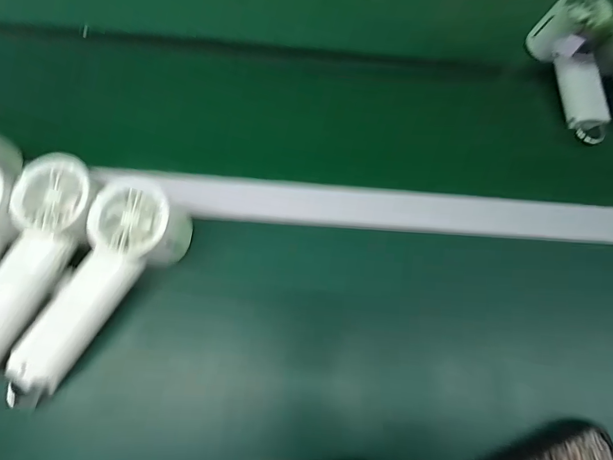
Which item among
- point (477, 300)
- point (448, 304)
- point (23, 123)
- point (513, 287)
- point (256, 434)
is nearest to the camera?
point (513, 287)

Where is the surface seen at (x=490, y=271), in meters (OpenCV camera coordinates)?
(0.243, 0.055, 0.437)

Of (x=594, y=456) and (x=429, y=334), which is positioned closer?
(x=594, y=456)

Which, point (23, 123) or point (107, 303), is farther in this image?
point (23, 123)

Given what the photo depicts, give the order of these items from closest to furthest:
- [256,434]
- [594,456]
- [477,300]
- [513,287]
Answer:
[594,456]
[513,287]
[477,300]
[256,434]

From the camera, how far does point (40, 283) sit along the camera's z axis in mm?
266

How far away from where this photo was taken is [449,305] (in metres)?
0.500

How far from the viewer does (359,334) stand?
63.7 centimetres

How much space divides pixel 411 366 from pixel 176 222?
0.446m

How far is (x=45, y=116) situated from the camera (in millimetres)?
563

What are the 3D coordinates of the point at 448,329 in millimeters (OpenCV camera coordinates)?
(213, 149, 494)

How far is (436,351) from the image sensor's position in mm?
510

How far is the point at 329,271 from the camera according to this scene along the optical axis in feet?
2.287

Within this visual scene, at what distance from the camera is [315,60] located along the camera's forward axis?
445mm

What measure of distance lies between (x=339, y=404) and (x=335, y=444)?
64 mm

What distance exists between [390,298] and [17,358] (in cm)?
52.3

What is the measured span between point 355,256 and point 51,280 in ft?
1.675

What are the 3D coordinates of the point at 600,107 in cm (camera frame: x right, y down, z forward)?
(33.5, -13.9, 37.7)

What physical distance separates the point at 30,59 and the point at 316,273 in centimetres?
62.5

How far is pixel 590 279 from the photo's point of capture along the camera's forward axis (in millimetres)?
282

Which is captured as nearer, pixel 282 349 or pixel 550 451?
pixel 550 451

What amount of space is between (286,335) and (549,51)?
25.11 inches

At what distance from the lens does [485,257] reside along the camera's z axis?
0.453 meters
